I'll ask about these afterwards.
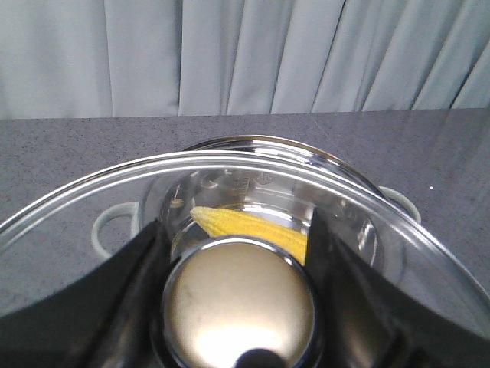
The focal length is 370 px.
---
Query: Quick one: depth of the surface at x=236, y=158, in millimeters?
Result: 207 millimeters
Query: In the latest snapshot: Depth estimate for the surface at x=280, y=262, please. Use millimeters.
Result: 104 millimeters
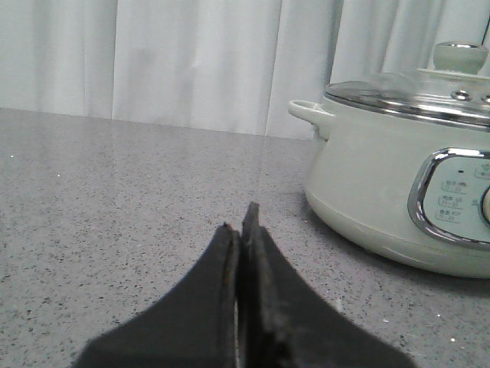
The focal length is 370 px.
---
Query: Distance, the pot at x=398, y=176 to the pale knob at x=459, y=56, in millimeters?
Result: 143 millimeters
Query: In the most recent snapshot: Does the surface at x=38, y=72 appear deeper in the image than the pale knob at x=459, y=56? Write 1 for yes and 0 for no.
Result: 1
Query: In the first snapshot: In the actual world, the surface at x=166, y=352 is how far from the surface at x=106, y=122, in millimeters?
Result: 618 millimeters
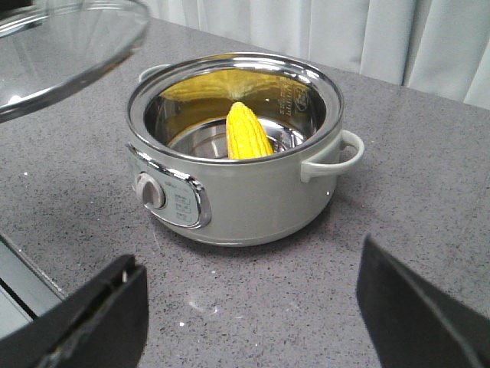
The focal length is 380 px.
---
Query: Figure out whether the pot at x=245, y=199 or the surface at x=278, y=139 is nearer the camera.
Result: the pot at x=245, y=199
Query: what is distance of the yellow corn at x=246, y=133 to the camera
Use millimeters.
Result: 437 millimeters
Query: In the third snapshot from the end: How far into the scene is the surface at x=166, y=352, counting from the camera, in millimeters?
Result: 87 millimeters
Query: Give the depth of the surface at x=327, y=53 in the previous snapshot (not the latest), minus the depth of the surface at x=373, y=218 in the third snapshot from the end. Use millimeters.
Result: 546 millimeters
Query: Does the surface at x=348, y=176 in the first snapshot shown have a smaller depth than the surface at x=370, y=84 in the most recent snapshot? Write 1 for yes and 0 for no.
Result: 1
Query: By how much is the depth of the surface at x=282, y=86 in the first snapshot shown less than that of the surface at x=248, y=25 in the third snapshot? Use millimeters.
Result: 114 millimeters
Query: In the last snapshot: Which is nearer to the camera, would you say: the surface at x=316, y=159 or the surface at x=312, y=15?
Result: the surface at x=316, y=159
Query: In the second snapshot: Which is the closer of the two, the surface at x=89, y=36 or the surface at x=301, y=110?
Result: the surface at x=301, y=110
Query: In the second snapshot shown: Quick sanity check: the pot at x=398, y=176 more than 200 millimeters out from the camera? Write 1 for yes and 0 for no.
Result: 1
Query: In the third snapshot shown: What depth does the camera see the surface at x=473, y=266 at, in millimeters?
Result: 402 millimeters
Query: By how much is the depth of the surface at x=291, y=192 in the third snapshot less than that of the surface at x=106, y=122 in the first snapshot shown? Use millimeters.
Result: 287 millimeters
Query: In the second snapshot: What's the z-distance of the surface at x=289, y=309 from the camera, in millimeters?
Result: 72 millimeters
